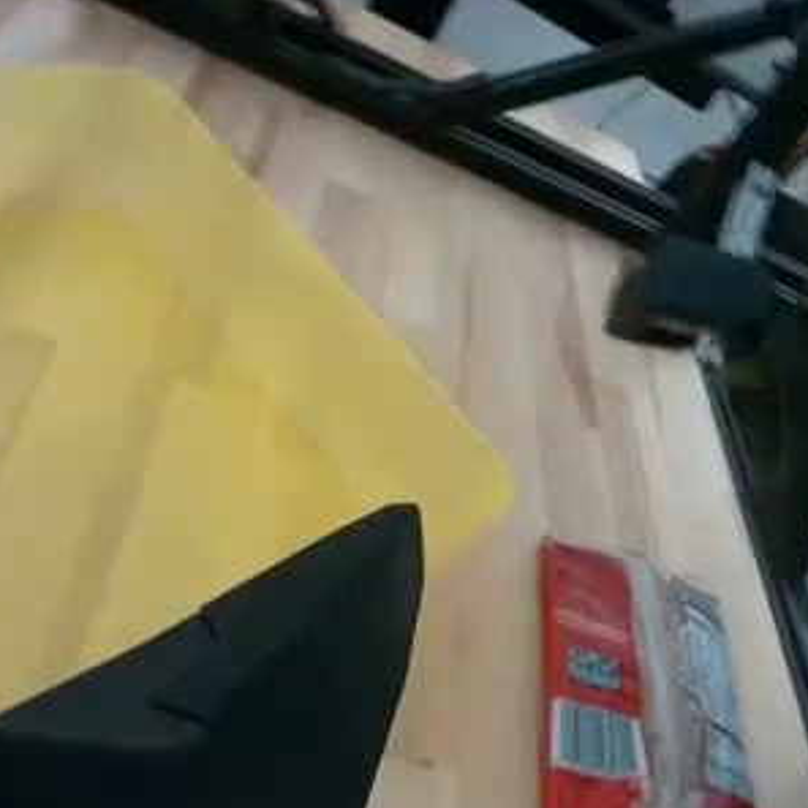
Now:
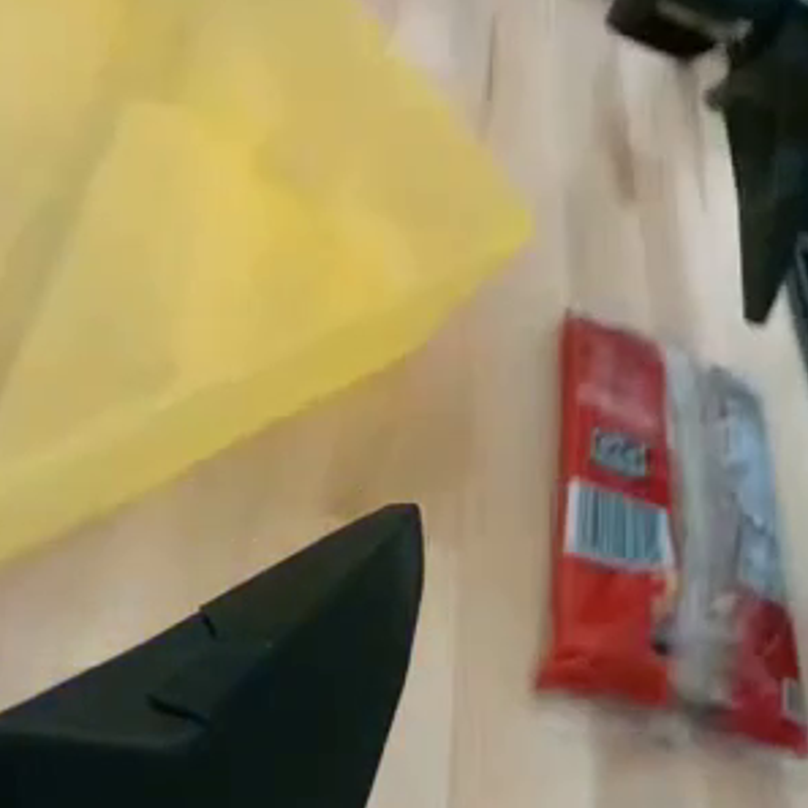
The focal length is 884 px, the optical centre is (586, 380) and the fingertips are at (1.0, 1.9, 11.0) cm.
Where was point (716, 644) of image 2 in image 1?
out of view
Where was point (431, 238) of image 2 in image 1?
[425, 491]
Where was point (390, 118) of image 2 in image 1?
[390, 391]
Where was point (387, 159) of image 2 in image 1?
[388, 423]
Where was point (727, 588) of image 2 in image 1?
[696, 788]
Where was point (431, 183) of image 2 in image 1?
[426, 445]
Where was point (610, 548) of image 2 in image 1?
[591, 760]
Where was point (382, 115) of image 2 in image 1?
[383, 389]
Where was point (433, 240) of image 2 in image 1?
[428, 493]
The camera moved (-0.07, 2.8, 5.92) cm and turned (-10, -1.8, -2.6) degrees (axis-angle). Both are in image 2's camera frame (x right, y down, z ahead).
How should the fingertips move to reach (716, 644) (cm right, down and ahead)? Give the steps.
Match in image 1: out of view, so can't triangulate
Depth ≈ 29.0 cm
Right of the camera = (x − centre x) × depth ÷ focal length = (716 − 586) × 29.0 ÷ 884 = 4.3 cm
Down from the camera = (y − centre y) × depth ÷ focal length = (644 − 380) × 29.0 ÷ 884 = 8.7 cm
From the fingertips = (right, down, depth) − fingertips = (4.3, 8.7, 29.0) − (1.0, 1.9, 11.0) = (3.3, 6.8, 18.0) cm
Is that point where the fingertips would close? no
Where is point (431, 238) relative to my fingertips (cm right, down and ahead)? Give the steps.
Match in image 1: (425, 491)
Lens distortion: small
Without the rotation = (425, 491) rotated by (10, 1.8, 2.6) degrees = (453, 329)
Shift in y = 329 − 238 = 91 px
Pixels from centre = 329 − 380 = -51 px
Depth = (focal length × move down − pixels from centre × move ahead) ÷ shift = (884 × 2.8 − (-51) × 5.92) ÷ 91 = (2475.2 − (-301.92)) ÷ 91 = 2777.12 ÷ 91 = 30.5 cm
Right of the camera = (x − centre x) × depth ÷ focal length = (431 − 586) × 30.5 ÷ 884 = -5.3 cm
Down from the camera = (y − centre y) × depth ÷ focal length = (238 − 380) × 30.5 ÷ 884 = -4.9 cm
From the fingertips = (right, down, depth) − fingertips = (-5.3, -4.9, 30.5) − (1.0, 1.9, 11.0) = (-6.3, -6.8, 19.5) cm
Is that point where the fingertips would close? no
